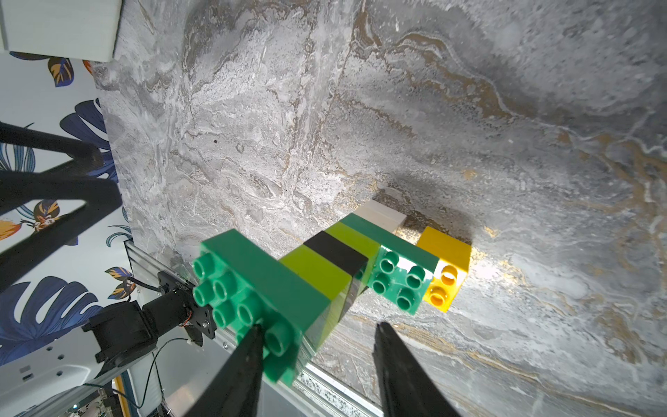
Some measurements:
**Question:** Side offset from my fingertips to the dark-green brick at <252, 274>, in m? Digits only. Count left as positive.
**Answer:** 0.028

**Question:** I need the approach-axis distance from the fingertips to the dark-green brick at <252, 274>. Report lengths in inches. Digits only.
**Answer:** 0.3

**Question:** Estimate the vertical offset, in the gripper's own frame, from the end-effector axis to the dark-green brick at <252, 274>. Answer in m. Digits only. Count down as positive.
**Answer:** -0.025

